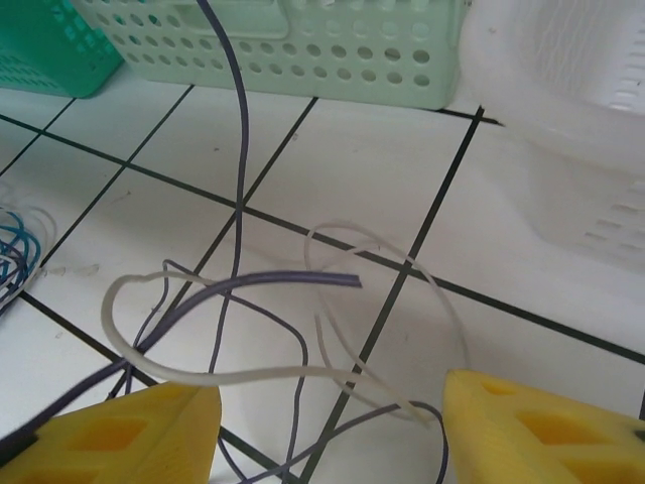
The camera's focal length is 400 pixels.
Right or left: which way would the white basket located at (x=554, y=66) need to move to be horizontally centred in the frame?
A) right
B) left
B
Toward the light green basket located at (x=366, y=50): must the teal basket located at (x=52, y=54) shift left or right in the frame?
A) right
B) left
A
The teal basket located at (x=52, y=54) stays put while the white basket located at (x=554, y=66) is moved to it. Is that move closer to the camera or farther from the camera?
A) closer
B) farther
B
